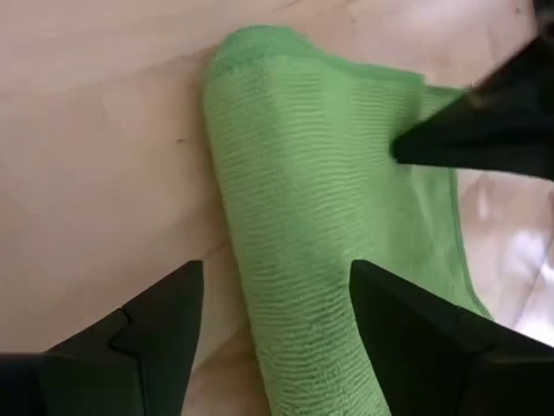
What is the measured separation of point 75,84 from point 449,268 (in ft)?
0.690

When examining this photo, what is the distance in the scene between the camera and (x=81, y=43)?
0.097 meters

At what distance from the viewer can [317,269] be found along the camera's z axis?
12.1 cm

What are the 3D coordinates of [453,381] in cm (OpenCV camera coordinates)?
(3.0, 3.0, 6.6)

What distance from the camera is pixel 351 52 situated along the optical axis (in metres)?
0.184

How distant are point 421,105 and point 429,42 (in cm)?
7.0

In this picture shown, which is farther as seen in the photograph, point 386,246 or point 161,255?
point 386,246

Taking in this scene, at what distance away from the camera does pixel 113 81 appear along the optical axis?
0.103 meters

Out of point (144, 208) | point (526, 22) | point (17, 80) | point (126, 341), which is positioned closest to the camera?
point (126, 341)

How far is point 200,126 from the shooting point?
0.400 feet

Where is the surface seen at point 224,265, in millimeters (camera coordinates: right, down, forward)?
(-18, 19, 125)

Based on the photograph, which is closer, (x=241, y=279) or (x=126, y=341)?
(x=126, y=341)

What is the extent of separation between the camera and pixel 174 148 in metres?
0.115

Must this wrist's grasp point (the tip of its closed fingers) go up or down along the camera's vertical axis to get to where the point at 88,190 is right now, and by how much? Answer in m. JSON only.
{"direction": "up", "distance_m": 0.024}

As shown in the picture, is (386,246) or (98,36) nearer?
(98,36)

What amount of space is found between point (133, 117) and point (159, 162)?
1.5 centimetres

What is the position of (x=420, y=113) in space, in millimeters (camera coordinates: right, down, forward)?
(73, -48, 197)

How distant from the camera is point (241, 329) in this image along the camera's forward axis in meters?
0.129

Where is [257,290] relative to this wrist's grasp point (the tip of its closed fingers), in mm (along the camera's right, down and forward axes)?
(-8, 6, 8)

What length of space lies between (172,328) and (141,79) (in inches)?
2.93

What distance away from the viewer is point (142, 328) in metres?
0.063

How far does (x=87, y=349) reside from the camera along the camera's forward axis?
5.6 cm

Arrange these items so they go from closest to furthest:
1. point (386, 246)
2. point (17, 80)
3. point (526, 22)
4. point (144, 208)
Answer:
1. point (17, 80)
2. point (144, 208)
3. point (386, 246)
4. point (526, 22)

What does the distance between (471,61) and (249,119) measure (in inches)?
9.62

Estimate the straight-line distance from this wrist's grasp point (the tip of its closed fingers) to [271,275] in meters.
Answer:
0.007

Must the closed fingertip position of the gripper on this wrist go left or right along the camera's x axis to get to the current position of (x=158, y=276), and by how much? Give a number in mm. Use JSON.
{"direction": "left", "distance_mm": 37}

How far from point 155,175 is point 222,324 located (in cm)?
5.3
